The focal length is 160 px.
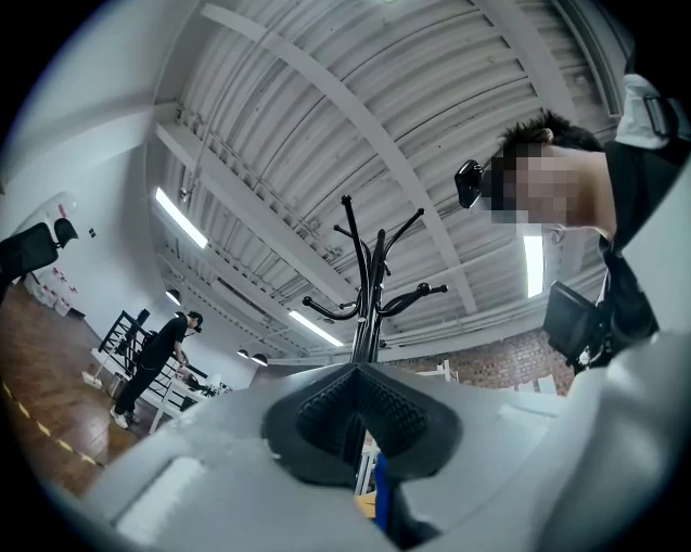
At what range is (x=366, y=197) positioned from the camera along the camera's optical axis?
1.685 meters

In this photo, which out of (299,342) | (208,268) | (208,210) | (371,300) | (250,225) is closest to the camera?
(371,300)

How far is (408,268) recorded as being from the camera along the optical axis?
2.147 metres

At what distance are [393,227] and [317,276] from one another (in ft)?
3.812

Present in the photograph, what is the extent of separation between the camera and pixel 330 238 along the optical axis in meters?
2.141

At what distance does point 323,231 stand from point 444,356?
8.901ft

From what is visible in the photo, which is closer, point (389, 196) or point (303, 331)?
point (389, 196)

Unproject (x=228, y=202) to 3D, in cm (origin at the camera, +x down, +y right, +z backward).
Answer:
(-91.9, -144.8, -170.9)

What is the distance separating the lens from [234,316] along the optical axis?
4309 mm

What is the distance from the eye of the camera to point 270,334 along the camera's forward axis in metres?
4.344

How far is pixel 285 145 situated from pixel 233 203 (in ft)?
2.985

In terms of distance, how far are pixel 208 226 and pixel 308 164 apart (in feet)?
7.710

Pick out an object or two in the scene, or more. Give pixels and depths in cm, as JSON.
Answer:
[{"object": "coat rack", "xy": [367, 292], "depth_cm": 33.1}]

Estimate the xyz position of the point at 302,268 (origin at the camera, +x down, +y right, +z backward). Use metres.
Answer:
(-0.103, -0.583, -2.169)

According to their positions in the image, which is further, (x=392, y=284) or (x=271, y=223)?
(x=392, y=284)

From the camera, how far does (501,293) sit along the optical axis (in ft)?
6.348

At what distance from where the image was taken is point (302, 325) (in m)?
3.751

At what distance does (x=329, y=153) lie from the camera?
1.454m
